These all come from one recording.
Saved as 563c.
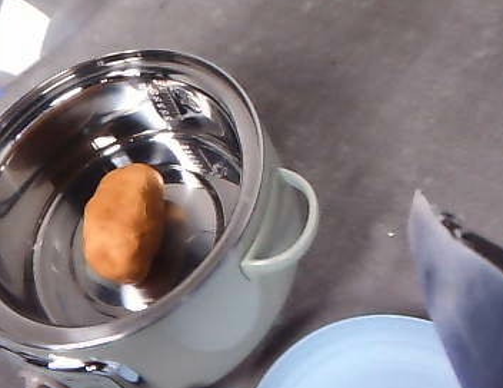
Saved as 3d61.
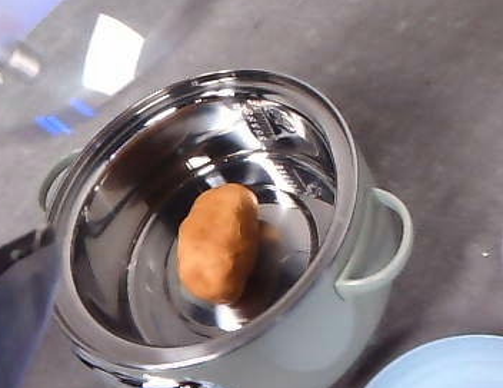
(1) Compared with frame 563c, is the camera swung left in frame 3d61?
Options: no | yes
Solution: yes
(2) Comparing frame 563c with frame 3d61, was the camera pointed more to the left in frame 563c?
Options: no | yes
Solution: no
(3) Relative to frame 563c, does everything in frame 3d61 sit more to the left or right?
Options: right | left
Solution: right
